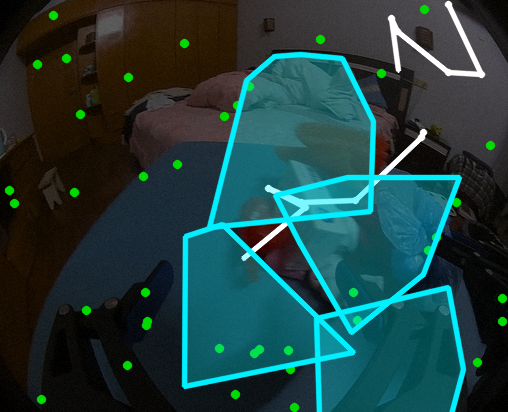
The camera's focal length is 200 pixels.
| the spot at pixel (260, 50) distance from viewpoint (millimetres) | 2439 |
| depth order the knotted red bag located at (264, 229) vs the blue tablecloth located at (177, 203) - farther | blue tablecloth |
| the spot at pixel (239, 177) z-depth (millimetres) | 335 |
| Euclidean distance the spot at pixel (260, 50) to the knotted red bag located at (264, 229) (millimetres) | 3408 |
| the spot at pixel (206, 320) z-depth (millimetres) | 151 |
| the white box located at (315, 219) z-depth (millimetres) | 147 |
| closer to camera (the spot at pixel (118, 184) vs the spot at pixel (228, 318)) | spot at pixel (228, 318) |
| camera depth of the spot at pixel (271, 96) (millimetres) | 985 |
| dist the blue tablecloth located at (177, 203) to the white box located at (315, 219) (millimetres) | 209 |
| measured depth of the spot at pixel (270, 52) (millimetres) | 2337 |
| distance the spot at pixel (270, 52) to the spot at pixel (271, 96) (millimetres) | 2217 |
